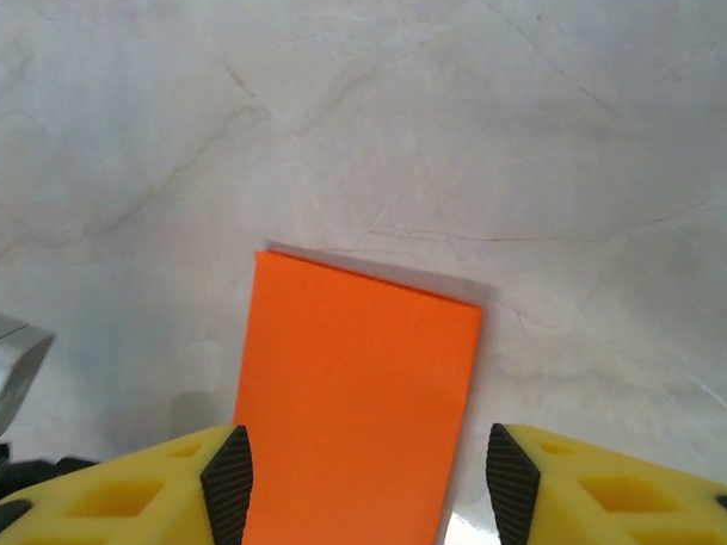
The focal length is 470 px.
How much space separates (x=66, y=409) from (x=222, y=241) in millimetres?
165

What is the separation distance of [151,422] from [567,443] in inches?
8.33

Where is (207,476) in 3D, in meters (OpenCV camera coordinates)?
(-0.024, 0.032, 0.072)

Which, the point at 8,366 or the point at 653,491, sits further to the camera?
the point at 8,366

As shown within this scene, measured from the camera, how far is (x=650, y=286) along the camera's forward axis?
0.120m

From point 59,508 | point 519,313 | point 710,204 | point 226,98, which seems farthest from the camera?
point 226,98

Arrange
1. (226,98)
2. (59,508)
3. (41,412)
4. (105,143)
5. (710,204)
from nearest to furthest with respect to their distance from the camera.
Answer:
(59,508) → (710,204) → (226,98) → (105,143) → (41,412)

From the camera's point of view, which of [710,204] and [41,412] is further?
[41,412]

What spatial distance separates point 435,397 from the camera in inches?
5.92

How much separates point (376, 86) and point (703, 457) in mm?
143

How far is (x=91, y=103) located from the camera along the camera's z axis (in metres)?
0.255

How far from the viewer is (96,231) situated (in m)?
0.254

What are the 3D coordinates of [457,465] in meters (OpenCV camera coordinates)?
(0.030, 0.061, 0.148)

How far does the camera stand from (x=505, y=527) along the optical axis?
0.274 feet

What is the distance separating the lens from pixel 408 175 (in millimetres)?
156

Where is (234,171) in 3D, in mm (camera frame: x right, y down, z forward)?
(-55, -43, 198)

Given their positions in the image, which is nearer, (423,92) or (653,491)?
(653,491)

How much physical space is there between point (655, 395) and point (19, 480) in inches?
8.72

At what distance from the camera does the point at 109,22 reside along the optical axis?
0.246 m

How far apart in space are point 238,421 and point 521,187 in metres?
0.145

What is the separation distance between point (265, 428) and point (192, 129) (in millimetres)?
135

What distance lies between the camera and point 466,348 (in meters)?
0.144

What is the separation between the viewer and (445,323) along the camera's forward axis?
147mm
